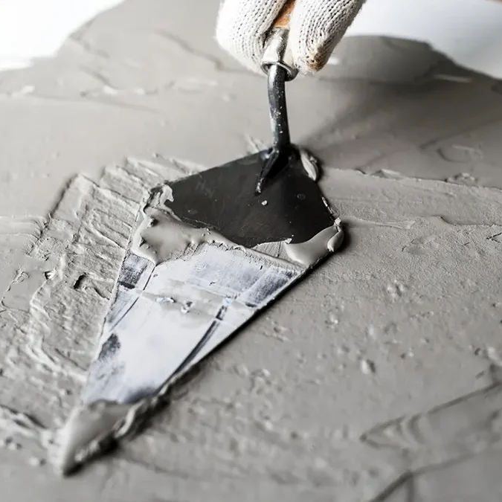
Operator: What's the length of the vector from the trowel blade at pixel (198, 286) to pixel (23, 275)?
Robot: About 7.2 cm.
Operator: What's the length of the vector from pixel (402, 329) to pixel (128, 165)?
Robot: About 15.7 cm.
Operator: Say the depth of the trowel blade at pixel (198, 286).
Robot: About 42.0 cm.
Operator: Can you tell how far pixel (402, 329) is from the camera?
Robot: About 40.7 cm.
